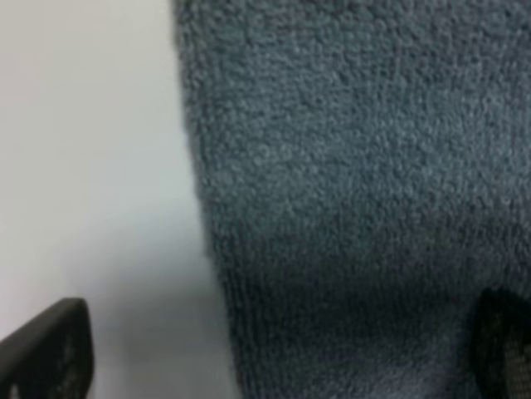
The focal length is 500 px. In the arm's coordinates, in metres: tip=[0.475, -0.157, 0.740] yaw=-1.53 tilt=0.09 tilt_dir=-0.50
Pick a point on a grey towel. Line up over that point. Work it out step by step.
Grey towel: at (357, 167)
Going straight down, the gripper lands at: (277, 326)
Error right in the image ≈ 0.016 m
Error up in the image ≈ 0.039 m
Image right, in the arm's axes = (cos(yaw), sin(yaw)) = (cos(-1.53), sin(-1.53)) = (0.041, -0.999)
Image up, in the arm's axes = (-sin(yaw), cos(yaw)) = (0.999, 0.041)
Move = error right × image right + error up × image up = 0.016 × (0.041, -0.999) + 0.039 × (0.999, 0.041) = (0.040, -0.014) m
Target = tip + move = (0.475, -0.157) + (0.040, -0.014) = (0.515, -0.171) m
Length of the move = √(0.040² + (-0.014)²) = 0.042 m
Lined up before the move (within 0.02 m)? 0.042 ≥ 0.02, so no
